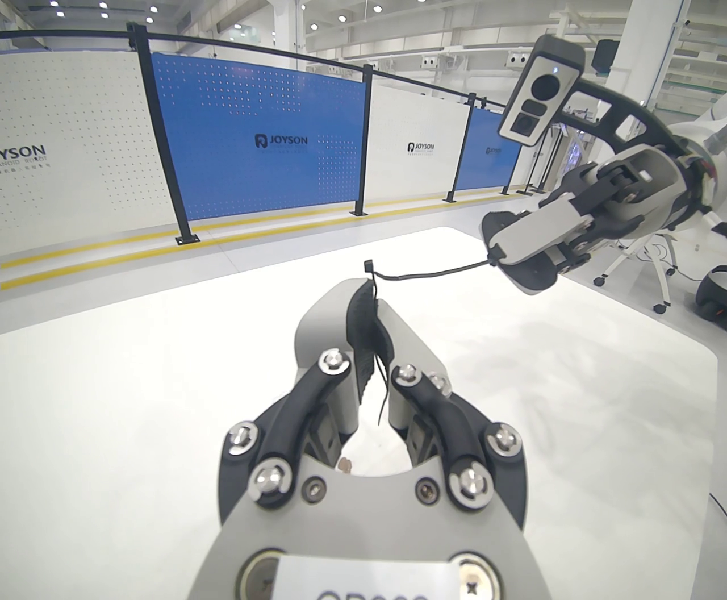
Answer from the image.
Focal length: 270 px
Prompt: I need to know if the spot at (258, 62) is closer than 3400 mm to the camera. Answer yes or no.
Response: Yes.

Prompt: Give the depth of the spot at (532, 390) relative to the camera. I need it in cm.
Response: Approximately 29.8 cm.

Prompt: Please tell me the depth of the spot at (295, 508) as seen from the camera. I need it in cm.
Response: Approximately 5.6 cm.

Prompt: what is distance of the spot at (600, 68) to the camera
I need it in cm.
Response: Approximately 335.1 cm.

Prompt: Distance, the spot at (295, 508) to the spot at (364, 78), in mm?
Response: Approximately 2566 mm.

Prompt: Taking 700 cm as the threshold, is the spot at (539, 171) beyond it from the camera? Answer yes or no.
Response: No.

